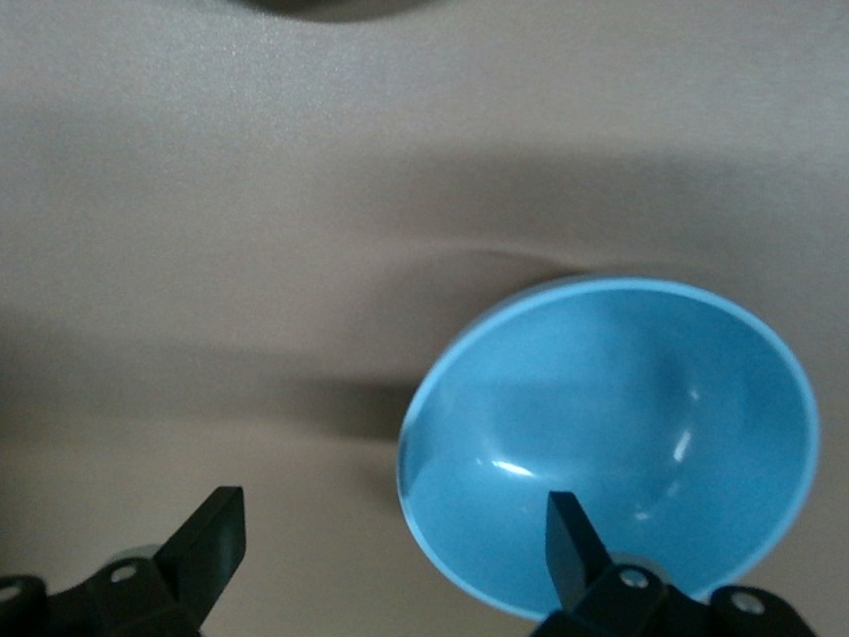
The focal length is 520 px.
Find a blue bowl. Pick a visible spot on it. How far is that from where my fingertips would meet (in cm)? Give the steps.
Where the fingertips would meet: pixel (396, 518), depth ~ 16.4 cm
Blue bowl: pixel (644, 397), depth ~ 20.9 cm
Ahead = object depth - fingertip depth = 20.9 - 16.4 = 4.5 cm
Right of the fingertips ~ 9.8 cm
Down from the fingertips ~ -3.2 cm
Total distance = sqrt(ahead**2 + right**2 + down**2) = sqrt(4.5**2 + 9.8**2 + (-3.2)**2) = 11.2 cm
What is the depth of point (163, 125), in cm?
18.4
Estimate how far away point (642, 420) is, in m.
0.212
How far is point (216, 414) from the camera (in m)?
0.227
